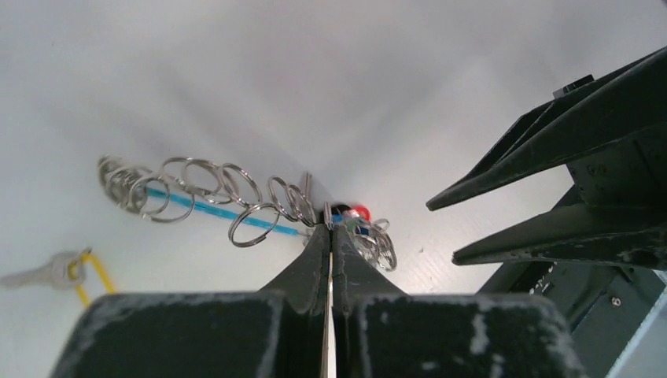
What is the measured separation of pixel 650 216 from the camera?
0.446ft

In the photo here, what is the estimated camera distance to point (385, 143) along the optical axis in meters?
0.34

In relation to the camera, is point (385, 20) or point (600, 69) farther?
point (600, 69)

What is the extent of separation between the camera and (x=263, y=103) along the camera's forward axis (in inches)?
12.37

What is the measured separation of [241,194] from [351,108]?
0.439 feet

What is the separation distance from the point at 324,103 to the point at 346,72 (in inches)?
1.63

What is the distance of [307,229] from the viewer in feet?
1.00

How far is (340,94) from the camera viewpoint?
1.095ft

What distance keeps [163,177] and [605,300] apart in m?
0.46

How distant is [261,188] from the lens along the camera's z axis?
11.89 inches

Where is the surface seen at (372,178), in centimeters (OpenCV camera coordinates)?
(3.5, -1.3, 32.8)

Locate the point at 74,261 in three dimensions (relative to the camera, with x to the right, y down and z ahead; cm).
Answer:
(-20.0, 5.3, 25.6)

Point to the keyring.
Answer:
(190,211)

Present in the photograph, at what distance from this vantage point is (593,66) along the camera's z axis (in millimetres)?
420

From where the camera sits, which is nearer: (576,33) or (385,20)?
(385,20)

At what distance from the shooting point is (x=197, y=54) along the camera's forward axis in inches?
12.09

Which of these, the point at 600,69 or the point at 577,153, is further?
the point at 600,69

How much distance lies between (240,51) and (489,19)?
288 millimetres
